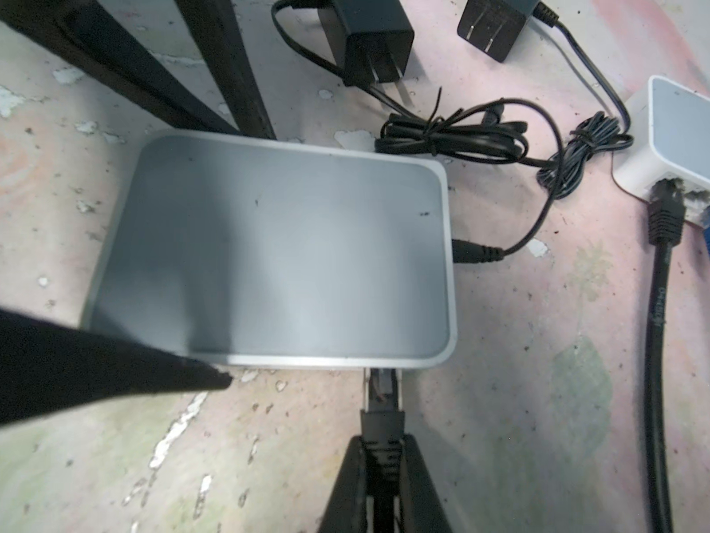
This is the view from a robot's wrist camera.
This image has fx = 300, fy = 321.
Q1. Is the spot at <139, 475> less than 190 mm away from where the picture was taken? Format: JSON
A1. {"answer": true}

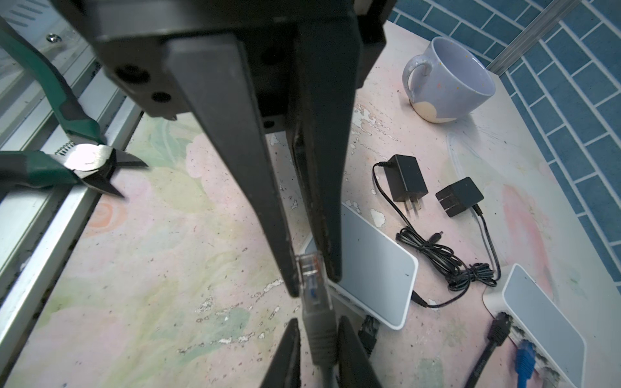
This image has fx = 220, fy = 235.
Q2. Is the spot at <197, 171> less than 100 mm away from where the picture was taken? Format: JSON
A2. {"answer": false}

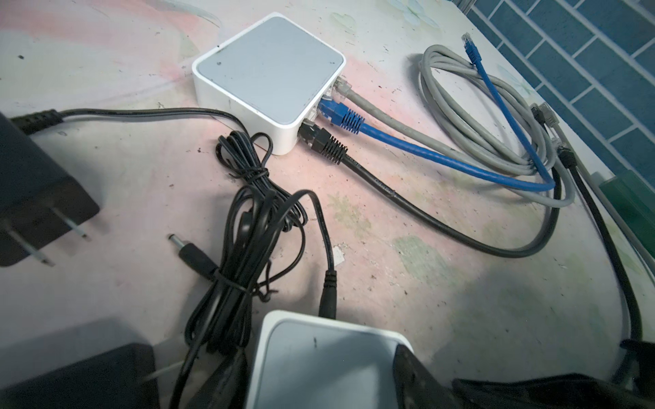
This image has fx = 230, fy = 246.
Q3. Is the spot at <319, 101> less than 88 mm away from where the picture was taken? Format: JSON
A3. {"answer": false}

